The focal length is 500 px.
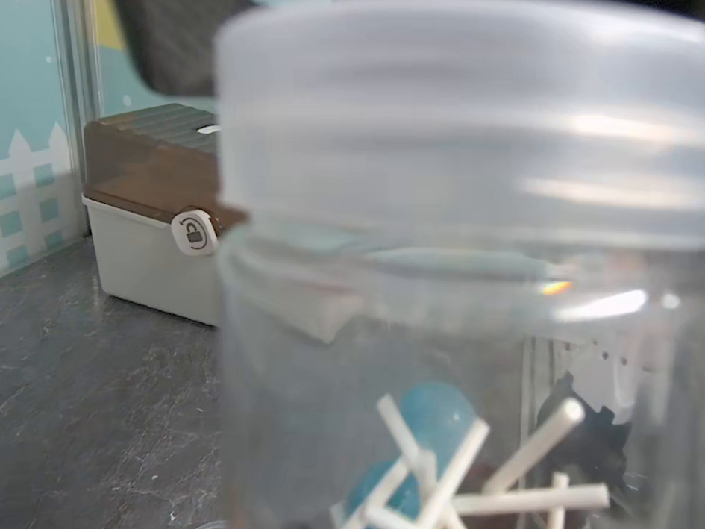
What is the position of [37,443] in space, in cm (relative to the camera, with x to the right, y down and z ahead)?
(-28.4, 15.6, 52.3)

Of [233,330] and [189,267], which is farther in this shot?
[189,267]

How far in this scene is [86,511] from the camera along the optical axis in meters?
0.46

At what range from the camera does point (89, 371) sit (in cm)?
61.3

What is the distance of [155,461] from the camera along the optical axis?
512mm

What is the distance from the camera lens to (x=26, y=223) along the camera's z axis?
82.6 centimetres

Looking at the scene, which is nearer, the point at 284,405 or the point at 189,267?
the point at 284,405

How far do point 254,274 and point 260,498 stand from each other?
26mm

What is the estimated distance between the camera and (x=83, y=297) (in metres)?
0.73

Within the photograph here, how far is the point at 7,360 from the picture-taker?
0.62 metres

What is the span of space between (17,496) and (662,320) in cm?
55.4

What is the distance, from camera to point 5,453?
1.679ft

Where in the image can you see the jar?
[479, 383]

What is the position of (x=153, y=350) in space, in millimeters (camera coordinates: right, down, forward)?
(-230, 97, 653)

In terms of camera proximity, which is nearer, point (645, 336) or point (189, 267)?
point (645, 336)

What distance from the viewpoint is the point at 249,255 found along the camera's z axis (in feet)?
0.19

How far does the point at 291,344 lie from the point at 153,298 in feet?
2.27

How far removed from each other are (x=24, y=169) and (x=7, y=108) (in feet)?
0.27
